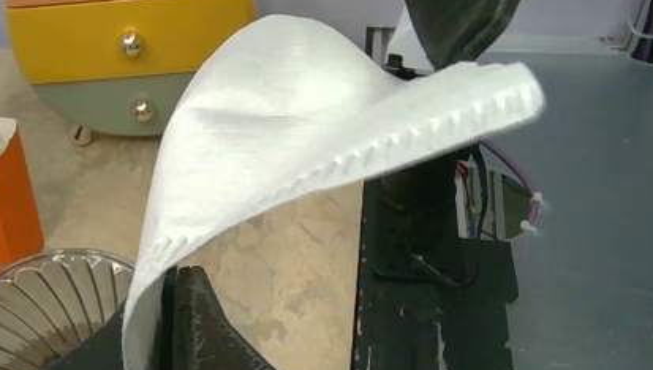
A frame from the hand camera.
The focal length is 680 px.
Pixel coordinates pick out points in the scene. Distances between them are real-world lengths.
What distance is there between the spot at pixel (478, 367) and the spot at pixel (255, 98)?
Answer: 17.5in.
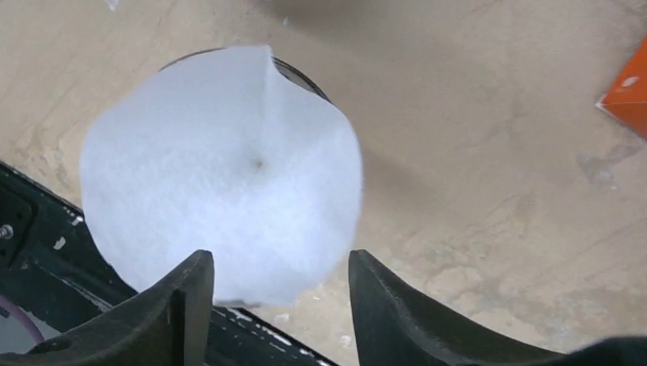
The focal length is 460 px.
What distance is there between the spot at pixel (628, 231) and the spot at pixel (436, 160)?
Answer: 6.2in.
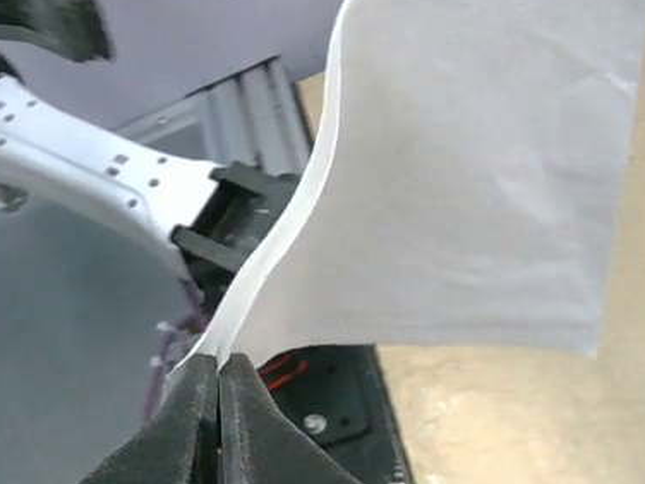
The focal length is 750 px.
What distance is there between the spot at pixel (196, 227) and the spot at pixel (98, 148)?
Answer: 3.5in.
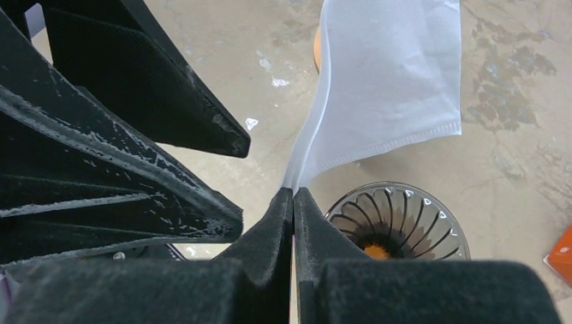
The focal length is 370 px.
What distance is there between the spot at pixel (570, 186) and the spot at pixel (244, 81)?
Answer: 17.6in.
